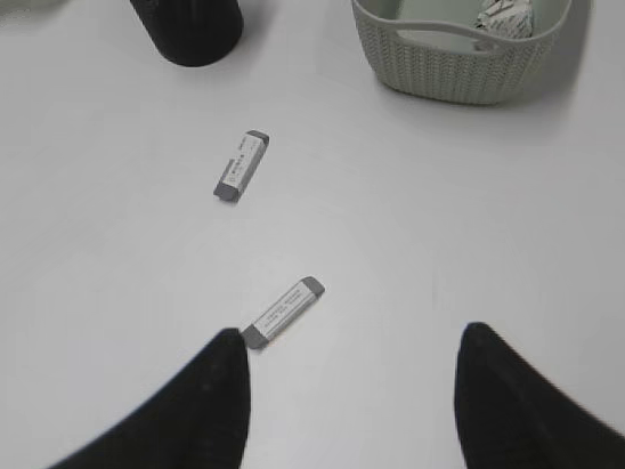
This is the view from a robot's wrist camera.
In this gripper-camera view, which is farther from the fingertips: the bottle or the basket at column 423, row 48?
the bottle
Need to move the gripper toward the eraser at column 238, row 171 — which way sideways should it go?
left
